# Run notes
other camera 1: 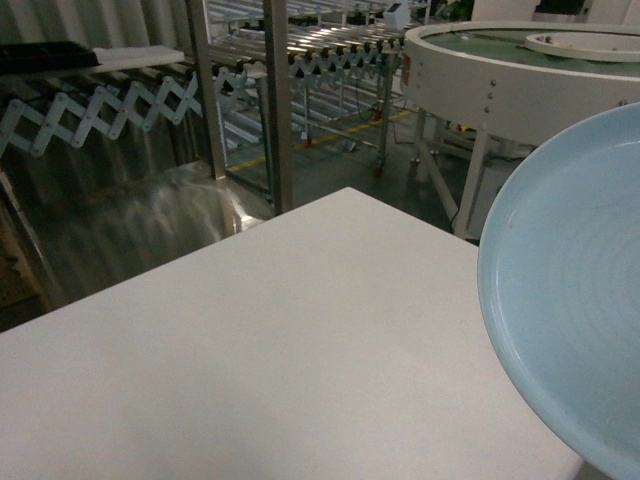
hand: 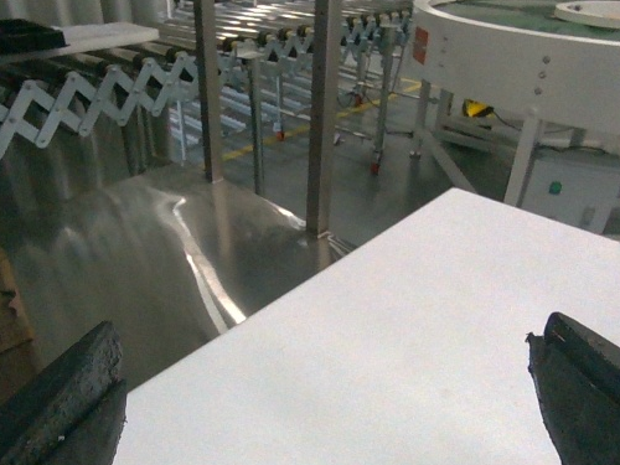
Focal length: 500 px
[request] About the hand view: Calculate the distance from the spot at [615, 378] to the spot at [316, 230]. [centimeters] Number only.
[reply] 106.7
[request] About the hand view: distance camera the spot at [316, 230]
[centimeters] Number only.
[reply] 114.8
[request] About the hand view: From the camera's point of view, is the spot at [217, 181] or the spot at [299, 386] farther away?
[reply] spot at [217, 181]
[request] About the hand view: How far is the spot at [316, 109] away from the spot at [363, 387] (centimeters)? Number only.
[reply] 70.0
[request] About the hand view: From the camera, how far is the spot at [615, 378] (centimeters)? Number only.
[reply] 8.2
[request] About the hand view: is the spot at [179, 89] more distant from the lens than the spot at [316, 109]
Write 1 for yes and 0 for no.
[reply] 1
